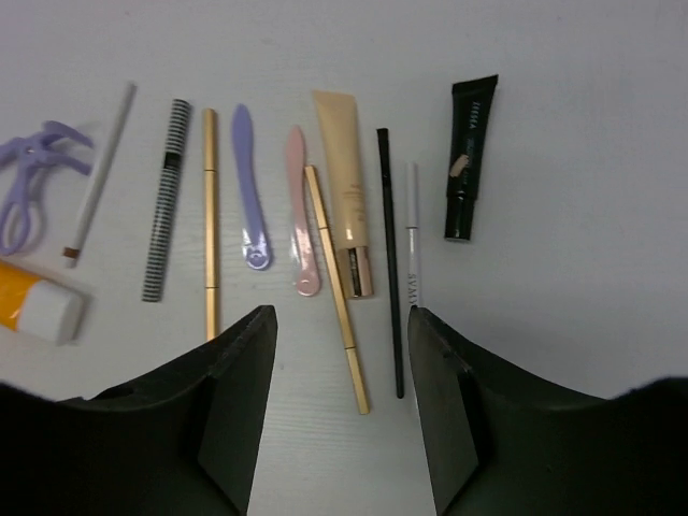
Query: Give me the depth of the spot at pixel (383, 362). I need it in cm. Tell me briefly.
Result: Roughly 25.2 cm.
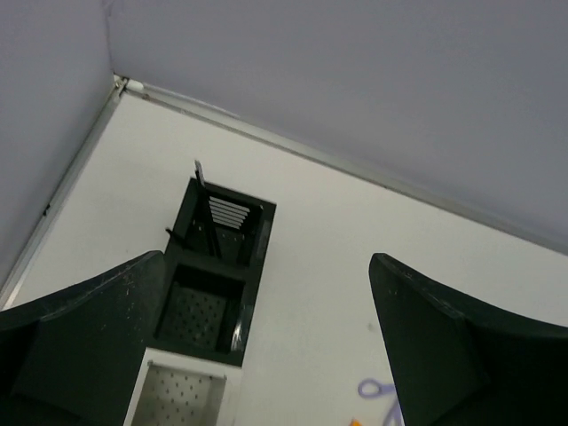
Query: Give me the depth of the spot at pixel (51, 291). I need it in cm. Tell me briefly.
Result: Roughly 42.8 cm.
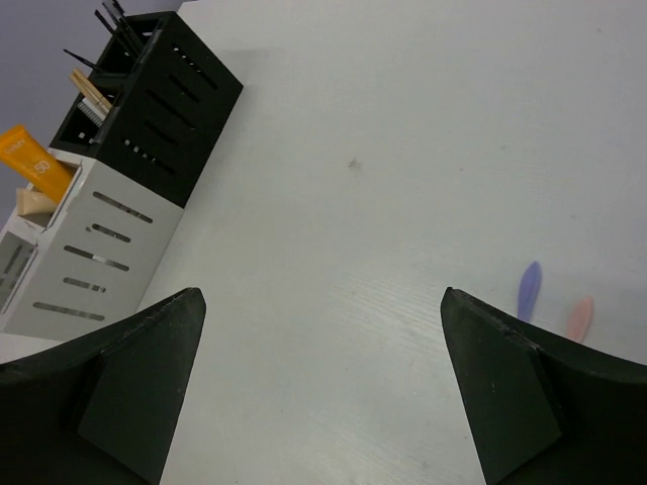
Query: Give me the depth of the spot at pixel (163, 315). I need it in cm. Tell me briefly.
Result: Roughly 11.4 cm.
